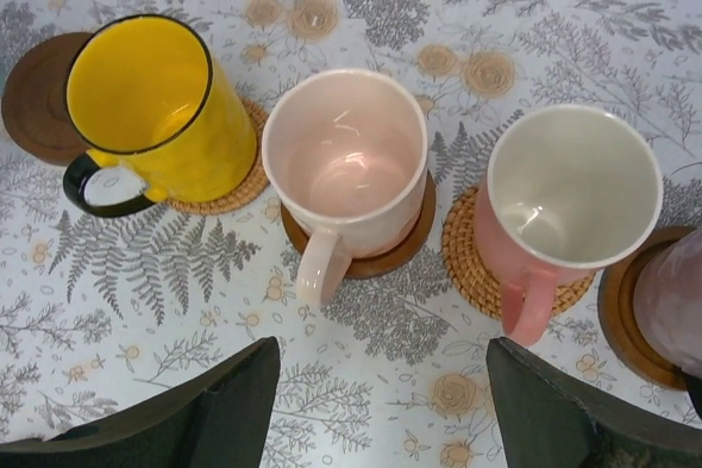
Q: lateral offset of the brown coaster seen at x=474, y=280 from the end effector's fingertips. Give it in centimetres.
For the brown coaster seen at x=474, y=280: 6.0 cm to the right.
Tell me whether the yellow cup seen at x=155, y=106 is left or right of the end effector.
From what I can see, left.
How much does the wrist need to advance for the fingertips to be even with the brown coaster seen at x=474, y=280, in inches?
Approximately 5.0 in.
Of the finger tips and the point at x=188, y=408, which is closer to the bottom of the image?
The point at x=188, y=408 is nearer the bottom of the image than the finger tips.
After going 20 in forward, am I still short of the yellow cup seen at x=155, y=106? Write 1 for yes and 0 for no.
0
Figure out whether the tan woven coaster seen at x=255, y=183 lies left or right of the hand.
Left.
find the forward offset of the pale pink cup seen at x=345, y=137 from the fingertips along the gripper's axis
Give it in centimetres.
Approx. 18.5 cm.
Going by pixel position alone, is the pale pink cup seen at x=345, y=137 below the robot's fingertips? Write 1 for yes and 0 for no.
0.
